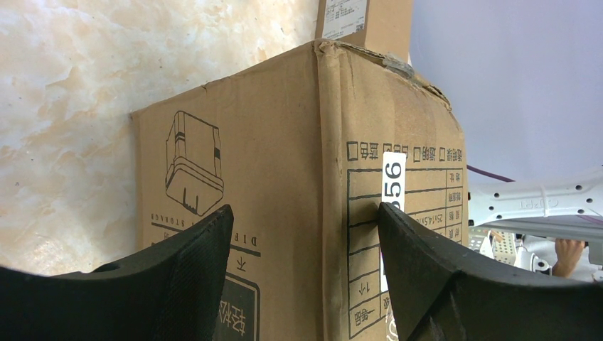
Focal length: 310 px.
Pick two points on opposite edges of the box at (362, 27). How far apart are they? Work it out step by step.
Physical size ~ 14.8 cm
Edges: (317, 24), (410, 31)
Size in the image = sqrt((410 - 317)**2 + (31 - 24)**2) = 93 px
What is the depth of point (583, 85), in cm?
57.8
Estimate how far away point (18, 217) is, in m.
0.23
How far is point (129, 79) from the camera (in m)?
0.29
